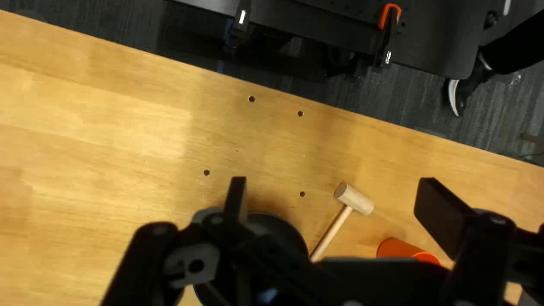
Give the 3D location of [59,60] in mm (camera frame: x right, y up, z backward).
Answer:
(-288, 126, -433)

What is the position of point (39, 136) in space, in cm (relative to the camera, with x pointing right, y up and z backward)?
(-32.0, 2.3, -43.9)

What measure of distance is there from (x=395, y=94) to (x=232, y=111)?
114.2 cm

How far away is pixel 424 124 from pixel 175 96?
1323mm

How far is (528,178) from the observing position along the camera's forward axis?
0.605 meters

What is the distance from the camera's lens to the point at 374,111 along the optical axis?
1.411 meters

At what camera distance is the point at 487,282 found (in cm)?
7.6

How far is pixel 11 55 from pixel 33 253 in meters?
0.275

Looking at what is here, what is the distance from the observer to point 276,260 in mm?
86

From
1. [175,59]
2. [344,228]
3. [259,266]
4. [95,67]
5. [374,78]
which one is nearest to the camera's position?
[259,266]

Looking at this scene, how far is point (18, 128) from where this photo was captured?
434 mm

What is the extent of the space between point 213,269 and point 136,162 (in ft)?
1.293

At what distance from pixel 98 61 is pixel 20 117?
0.420 feet

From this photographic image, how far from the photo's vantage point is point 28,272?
0.458 metres

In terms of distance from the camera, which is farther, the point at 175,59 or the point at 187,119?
the point at 175,59

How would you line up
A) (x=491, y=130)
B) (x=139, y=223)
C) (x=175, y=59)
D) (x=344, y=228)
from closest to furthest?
(x=139, y=223)
(x=344, y=228)
(x=175, y=59)
(x=491, y=130)

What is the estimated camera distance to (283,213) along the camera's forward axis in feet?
1.699

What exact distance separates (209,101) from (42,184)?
0.260 m

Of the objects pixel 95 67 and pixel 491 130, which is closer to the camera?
pixel 95 67

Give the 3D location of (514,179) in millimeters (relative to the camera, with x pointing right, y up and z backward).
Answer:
(461, -51, -599)

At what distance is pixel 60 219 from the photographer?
0.457 m

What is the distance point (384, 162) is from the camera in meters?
0.542

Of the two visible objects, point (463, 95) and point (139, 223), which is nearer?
point (139, 223)
